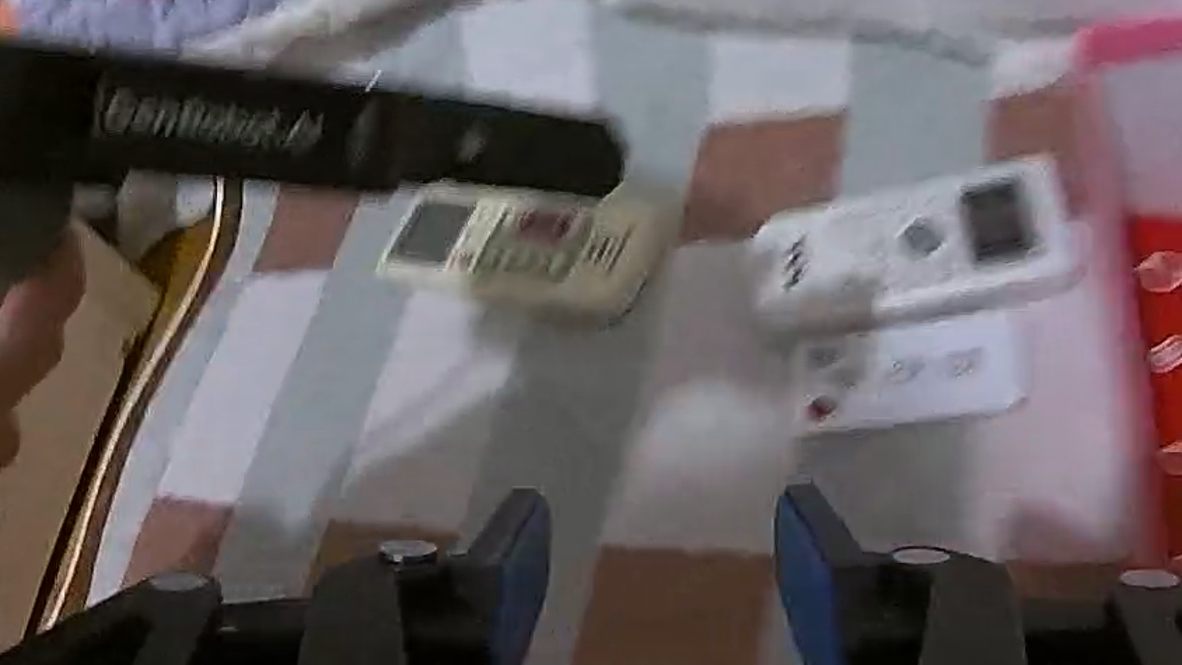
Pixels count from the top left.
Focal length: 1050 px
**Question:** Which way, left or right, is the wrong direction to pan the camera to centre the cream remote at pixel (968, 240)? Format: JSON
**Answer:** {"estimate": "left"}

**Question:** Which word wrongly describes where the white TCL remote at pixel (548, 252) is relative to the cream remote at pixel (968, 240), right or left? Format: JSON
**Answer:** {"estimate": "right"}

